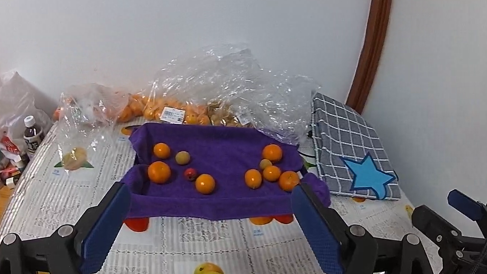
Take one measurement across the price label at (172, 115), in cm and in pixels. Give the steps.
Real size ≈ 5.9 cm
Edges: (161, 113), (184, 118)
Apparent size = √((184 - 161)² + (118 - 113)²) = 24 px
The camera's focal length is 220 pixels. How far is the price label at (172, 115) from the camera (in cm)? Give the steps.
Distance from the camera = focal length × real size / apparent size = 220 × 5.9 / 24 = 54.1 cm
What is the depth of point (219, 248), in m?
0.291
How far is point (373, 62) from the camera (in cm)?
60.6
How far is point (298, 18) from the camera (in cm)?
56.6
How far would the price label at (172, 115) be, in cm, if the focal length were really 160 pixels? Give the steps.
Distance from the camera = focal length × real size / apparent size = 160 × 5.9 / 24 = 39.3 cm
